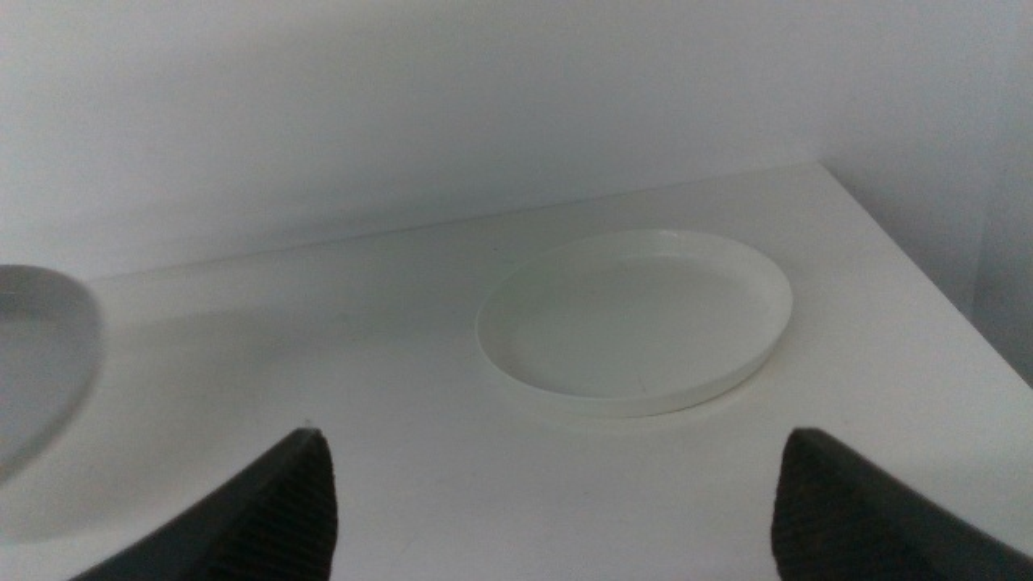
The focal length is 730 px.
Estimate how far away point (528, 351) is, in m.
0.441
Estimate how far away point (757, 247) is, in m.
0.504
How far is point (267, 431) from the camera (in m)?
0.426
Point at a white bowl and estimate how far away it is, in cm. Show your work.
Position in the image: (638, 320)
Opposite edges: (483, 351), (793, 296)
Size in the image = sqrt((793 - 483)**2 + (351 - 296)**2) = 315 px
Actual size ~ 18.1 cm
Distance from the camera = focal length * actual size / size in the image = 730 * 18.1 / 315 = 41.9 cm
